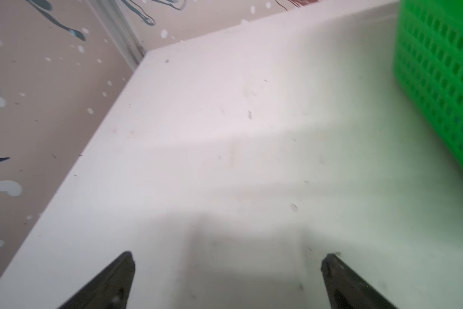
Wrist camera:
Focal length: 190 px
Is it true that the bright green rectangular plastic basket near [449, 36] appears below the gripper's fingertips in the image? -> No.
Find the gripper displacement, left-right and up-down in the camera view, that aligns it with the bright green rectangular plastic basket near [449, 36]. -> Right: 134 millimeters and up: 97 millimeters.
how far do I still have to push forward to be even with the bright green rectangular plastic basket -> 71 millimeters.
